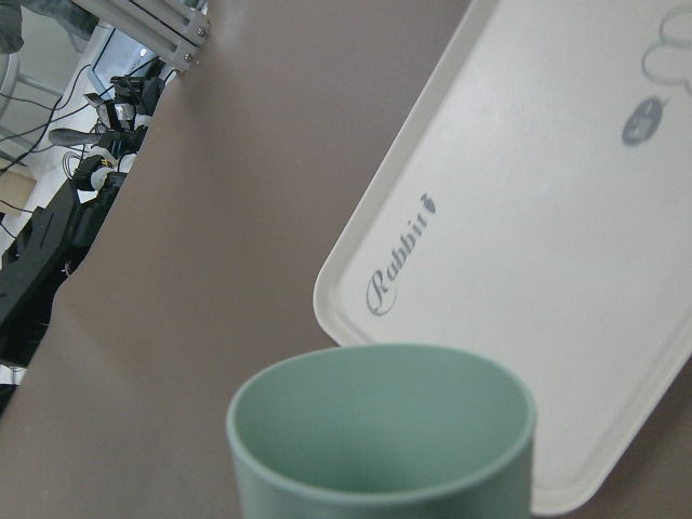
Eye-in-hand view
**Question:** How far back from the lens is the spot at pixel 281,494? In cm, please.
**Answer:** roughly 11.8 centimetres

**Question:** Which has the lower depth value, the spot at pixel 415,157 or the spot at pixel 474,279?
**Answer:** the spot at pixel 474,279

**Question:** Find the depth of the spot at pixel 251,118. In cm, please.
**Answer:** roughly 50.3 centimetres

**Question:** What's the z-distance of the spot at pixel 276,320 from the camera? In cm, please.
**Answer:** roughly 40.9 centimetres

